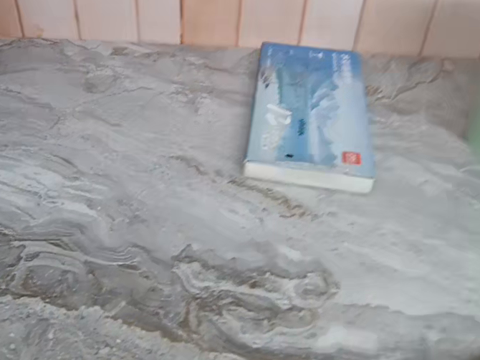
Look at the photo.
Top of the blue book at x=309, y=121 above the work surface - 19 millimetres.
